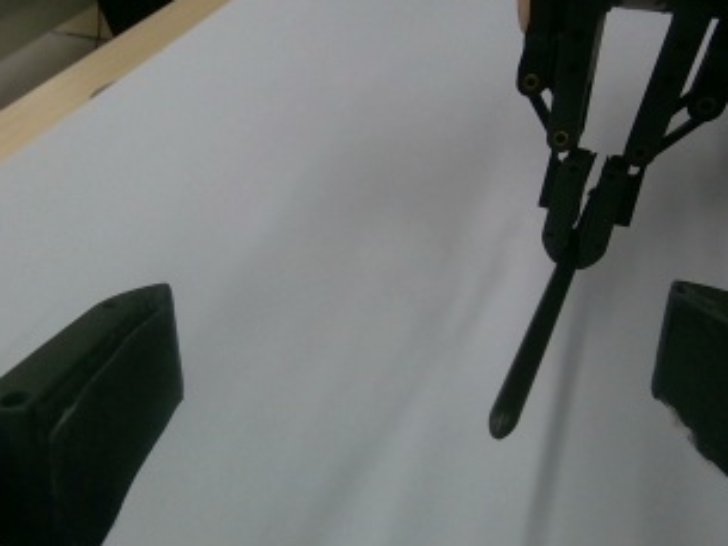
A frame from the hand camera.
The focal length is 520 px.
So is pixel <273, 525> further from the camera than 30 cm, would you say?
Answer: No.
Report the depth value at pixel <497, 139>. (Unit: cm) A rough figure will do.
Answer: It's 36 cm away.
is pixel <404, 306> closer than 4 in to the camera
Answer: No.
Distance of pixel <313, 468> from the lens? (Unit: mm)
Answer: I'd say 217 mm.
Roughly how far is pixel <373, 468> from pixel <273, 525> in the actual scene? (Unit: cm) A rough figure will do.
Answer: Roughly 5 cm in a straight line.
